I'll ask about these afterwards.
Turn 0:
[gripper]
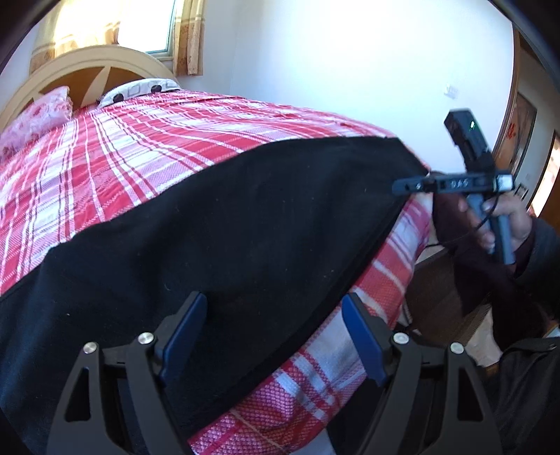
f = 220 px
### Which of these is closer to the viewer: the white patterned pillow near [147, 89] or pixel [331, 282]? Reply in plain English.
Pixel [331, 282], I think.

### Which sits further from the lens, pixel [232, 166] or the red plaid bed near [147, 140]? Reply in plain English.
I'd go with the red plaid bed near [147, 140].

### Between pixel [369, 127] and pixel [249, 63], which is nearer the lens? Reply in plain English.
Pixel [369, 127] is the nearer one.

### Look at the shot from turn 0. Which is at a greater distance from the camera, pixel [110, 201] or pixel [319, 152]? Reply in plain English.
It's pixel [319, 152].

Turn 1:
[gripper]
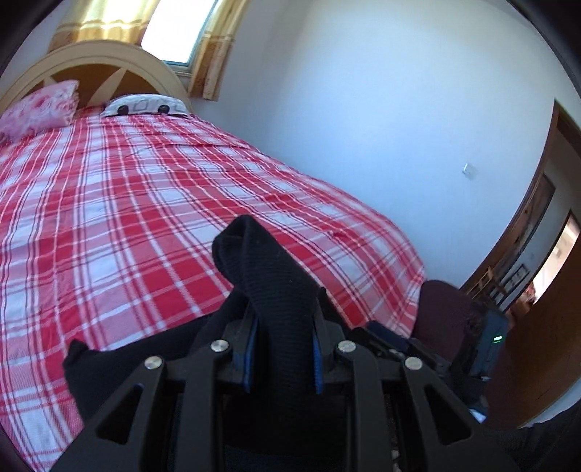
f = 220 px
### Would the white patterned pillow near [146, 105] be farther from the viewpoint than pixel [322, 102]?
No.

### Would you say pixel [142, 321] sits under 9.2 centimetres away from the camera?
No.

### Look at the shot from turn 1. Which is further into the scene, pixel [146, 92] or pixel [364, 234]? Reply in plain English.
Probably pixel [146, 92].

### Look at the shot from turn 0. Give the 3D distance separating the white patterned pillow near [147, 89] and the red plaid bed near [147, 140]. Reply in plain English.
Estimated: 119.6 centimetres.

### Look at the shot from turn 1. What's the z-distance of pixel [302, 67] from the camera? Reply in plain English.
I'd estimate 147.7 centimetres.

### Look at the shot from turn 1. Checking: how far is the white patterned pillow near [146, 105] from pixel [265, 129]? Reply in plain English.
Roughly 117.0 centimetres in a straight line.

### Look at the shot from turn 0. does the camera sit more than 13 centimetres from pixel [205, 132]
Yes.

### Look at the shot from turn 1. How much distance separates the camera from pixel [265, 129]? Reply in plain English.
Approximately 188.1 centimetres.

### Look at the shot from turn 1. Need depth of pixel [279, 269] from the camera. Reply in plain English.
The depth is 11.2 centimetres.

